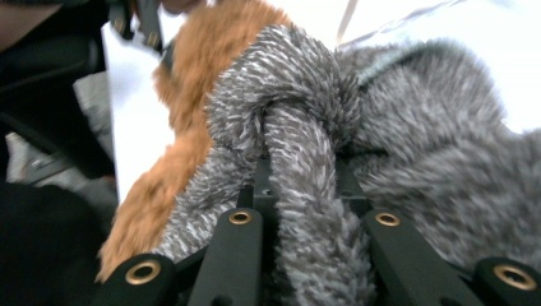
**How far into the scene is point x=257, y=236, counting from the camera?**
6.5 cm

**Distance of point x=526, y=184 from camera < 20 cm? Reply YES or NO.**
YES

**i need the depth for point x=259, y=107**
9.2 cm

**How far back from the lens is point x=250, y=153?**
9.7 cm

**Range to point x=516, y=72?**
25.6 cm

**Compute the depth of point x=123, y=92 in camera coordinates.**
35.3 cm

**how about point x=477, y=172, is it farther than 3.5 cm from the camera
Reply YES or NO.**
YES

